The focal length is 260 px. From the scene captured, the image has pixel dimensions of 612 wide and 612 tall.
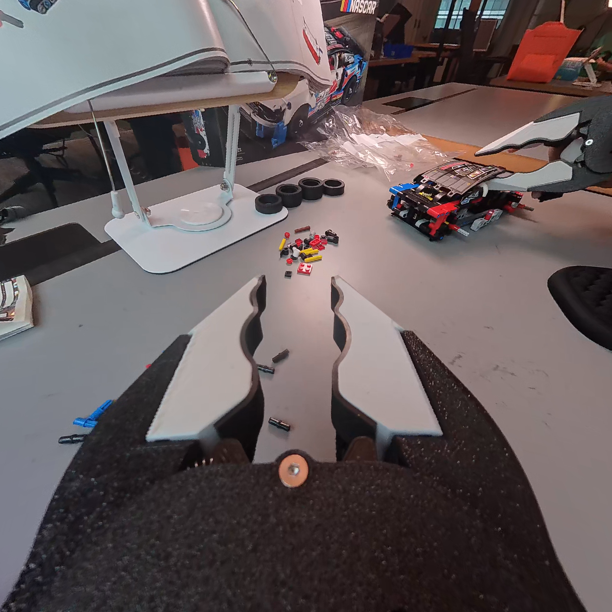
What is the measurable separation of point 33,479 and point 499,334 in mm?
384

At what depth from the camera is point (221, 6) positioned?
0.24m

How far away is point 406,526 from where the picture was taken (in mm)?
45

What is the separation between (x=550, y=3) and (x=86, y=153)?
790.0cm

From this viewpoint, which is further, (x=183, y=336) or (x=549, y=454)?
(x=549, y=454)

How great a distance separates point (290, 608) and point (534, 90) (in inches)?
115.20

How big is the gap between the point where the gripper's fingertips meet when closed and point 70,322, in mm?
248

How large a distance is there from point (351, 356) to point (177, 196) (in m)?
0.47

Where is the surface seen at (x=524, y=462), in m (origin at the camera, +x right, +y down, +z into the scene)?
(0.151, 0.108, 0.178)

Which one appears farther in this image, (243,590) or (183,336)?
(183,336)

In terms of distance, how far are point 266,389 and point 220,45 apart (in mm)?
296

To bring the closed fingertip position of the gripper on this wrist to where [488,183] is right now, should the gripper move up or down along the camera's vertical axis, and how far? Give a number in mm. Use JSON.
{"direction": "up", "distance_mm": 155}

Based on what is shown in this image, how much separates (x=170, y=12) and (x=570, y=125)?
1.400 ft

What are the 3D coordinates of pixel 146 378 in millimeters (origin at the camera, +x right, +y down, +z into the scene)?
(-47, 22, 76)

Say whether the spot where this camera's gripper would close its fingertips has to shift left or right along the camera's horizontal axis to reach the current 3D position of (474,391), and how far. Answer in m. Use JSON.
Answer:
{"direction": "right", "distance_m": 0.140}

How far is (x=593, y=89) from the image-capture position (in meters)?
1.81

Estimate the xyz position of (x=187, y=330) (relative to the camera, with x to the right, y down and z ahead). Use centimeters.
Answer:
(-11.4, 2.3, 24.6)

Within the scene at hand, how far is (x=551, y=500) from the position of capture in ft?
0.54

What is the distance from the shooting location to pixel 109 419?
0.06 m

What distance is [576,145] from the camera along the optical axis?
30.8cm

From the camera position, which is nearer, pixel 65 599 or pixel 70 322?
pixel 65 599

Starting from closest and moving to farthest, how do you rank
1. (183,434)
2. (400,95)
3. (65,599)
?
1. (65,599)
2. (183,434)
3. (400,95)

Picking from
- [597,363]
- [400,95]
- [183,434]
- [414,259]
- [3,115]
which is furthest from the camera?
[400,95]

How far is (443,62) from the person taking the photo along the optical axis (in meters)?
3.84

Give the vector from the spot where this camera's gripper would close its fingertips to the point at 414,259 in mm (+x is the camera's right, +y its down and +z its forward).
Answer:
(142, -47, 183)

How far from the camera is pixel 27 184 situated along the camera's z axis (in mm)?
1709

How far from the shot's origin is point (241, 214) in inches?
15.55
